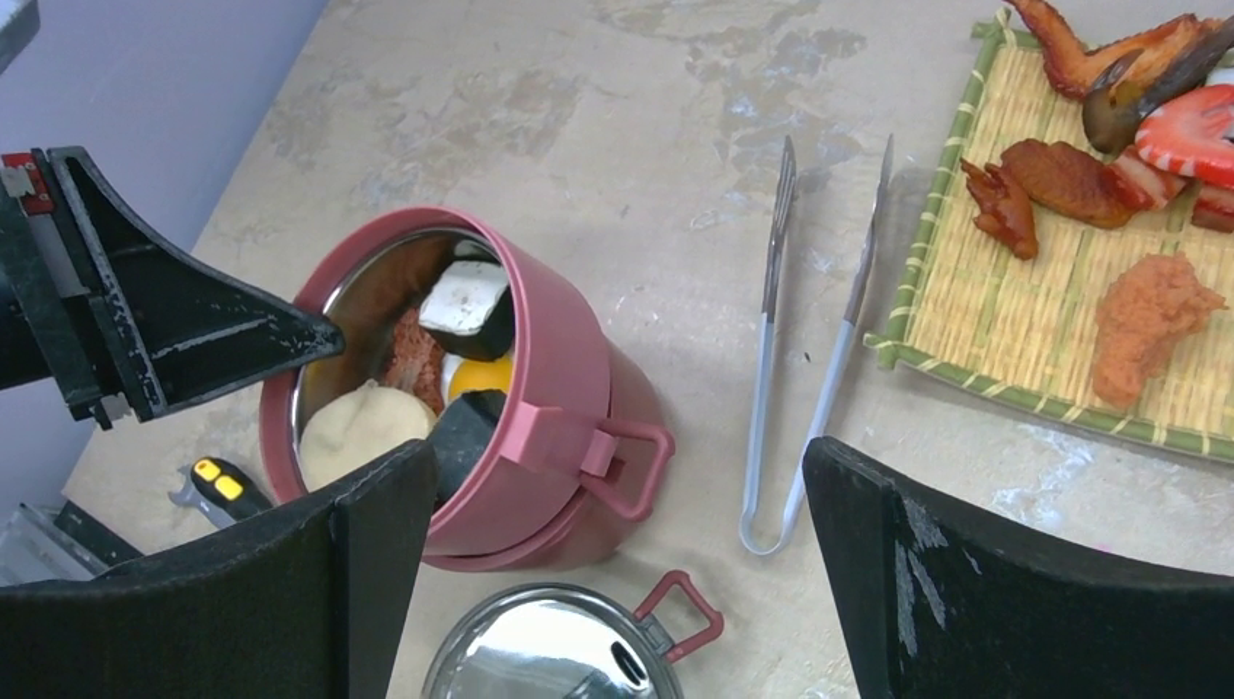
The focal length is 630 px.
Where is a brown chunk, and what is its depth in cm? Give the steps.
Pixel: (1154, 309)
Endpoints: (1106, 292), (1171, 355)
Apparent size = √((1171 - 1106)² + (355 - 292)²) = 91 px
True size ≈ 3.8 cm
Depth = focal length × true size / apparent size = 630 × 3.8 / 91 = 26.3 cm
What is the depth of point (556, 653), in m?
0.33
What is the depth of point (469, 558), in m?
0.27
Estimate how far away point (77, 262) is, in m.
0.22
